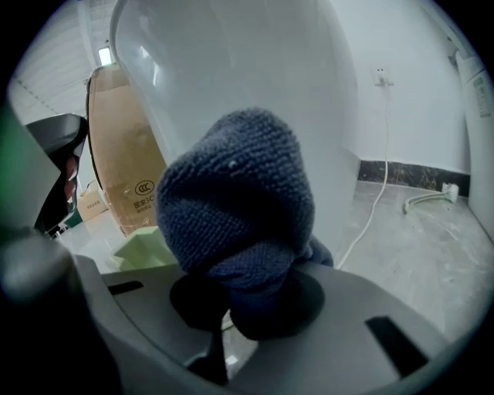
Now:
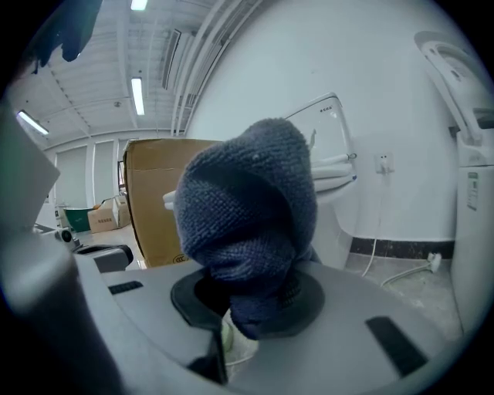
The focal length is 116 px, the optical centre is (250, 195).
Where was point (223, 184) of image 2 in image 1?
moved
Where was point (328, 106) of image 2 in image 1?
out of view
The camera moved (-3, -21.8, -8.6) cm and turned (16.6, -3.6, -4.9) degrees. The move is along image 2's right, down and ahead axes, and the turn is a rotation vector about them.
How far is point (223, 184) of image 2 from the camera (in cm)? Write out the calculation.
Same point in image 1: it moved, so can't triangulate
Depth ≈ 6.5 cm
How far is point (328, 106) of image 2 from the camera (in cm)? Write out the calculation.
Same point in image 1: out of view, so can't triangulate
Depth ≈ 30.9 cm
